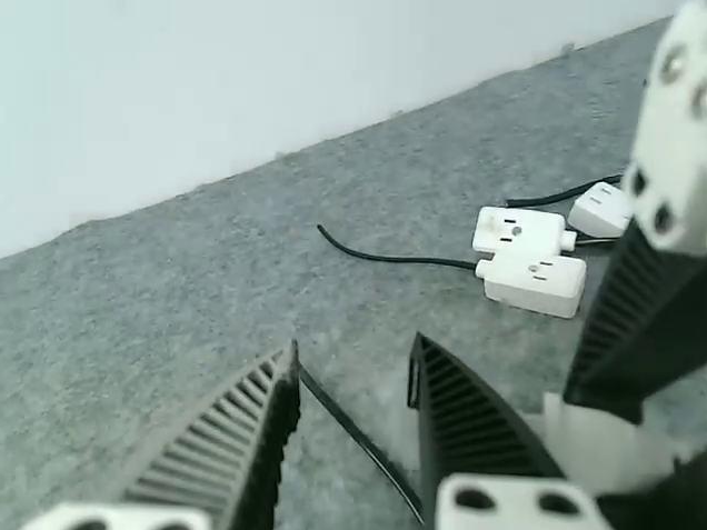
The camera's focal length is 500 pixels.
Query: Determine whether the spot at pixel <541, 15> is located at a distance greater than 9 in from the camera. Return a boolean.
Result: True
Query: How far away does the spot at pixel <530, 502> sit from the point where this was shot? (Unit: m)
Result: 0.071 m.
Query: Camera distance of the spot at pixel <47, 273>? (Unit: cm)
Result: 39.5 cm.
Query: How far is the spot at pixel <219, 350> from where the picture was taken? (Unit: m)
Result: 0.300 m.
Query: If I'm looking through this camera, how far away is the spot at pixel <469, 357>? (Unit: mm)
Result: 262 mm.
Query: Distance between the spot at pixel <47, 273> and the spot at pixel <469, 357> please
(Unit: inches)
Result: 13.1 in.
